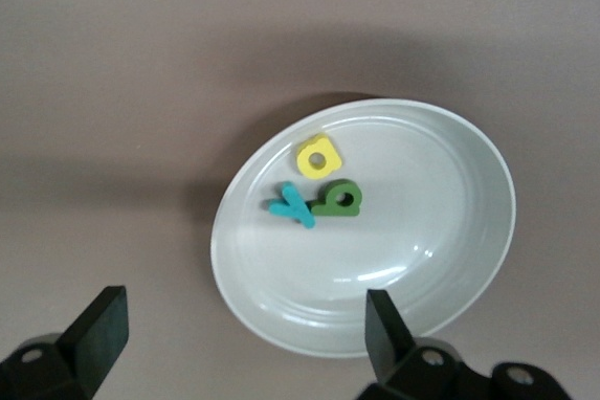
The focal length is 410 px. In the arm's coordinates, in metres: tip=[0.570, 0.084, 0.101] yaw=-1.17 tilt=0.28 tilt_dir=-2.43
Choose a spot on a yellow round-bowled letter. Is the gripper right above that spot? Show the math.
Yellow round-bowled letter: at (316, 157)
Going straight down, the gripper lands at: (244, 195)
Error right in the image ≈ 0.046 m
Error up in the image ≈ 0.019 m
Image right, in the arm's axes = (cos(yaw), sin(yaw)) = (cos(-1.17), sin(-1.17)) = (0.390, -0.921)
Image up, in the arm's axes = (-sin(yaw), cos(yaw)) = (0.921, 0.390)
Move = error right · image right + error up · image up = 0.046 · (0.390, -0.921) + 0.019 · (0.921, 0.390) = (0.035, -0.035) m
Target = tip + move = (0.570, 0.084) + (0.035, -0.035) = (0.605, 0.049) m
Distance to move = √(0.035² + (-0.035)²) = 0.049 m
Lined up (within 0.02 m)? 0.049 ≥ 0.02, so no
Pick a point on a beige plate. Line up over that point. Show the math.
Beige plate: at (421, 244)
Going straight down, the gripper lands at: (244, 195)
Error right in the image ≈ 0.124 m
Error up in the image ≈ -0.055 m
Image right, in the arm's axes = (cos(yaw), sin(yaw)) = (cos(-1.17), sin(-1.17)) = (0.390, -0.921)
Image up, in the arm's axes = (-sin(yaw), cos(yaw)) = (0.921, 0.390)
Move = error right · image right + error up · image up = 0.124 · (0.390, -0.921) + (-0.055) · (0.921, 0.390) = (-0.002, -0.136) m
Target = tip + move = (0.570, 0.084) + (-0.002, -0.136) = (0.568, -0.052) m
Distance to move = √((-0.002)² + (-0.136)²) = 0.136 m
Lined up to begin with (within 0.02 m)? 0.136 ≥ 0.02, so no
